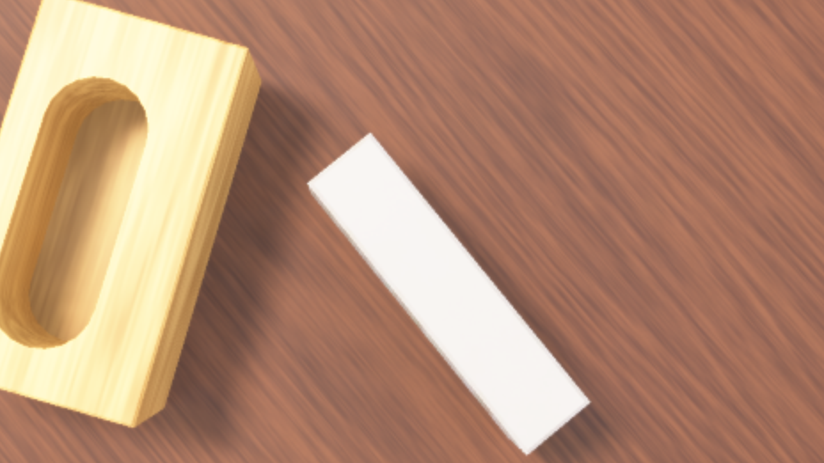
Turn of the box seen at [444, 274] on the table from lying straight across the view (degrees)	51 degrees
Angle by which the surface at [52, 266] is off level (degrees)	0 degrees
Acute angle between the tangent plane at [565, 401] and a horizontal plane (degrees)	1 degree
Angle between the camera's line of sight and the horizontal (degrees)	87 degrees
